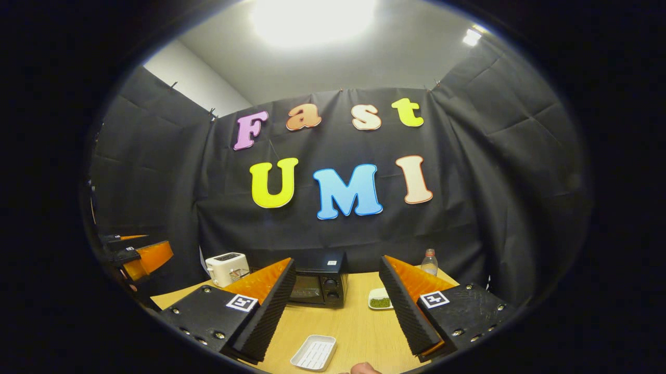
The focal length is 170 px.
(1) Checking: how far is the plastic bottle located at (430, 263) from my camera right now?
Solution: 0.413 metres
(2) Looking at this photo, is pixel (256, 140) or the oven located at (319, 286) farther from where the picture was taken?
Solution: Pixel (256, 140)
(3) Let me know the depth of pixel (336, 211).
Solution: 0.848 metres
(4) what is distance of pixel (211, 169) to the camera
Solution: 0.985 metres
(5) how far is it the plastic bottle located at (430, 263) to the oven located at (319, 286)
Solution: 0.354 metres
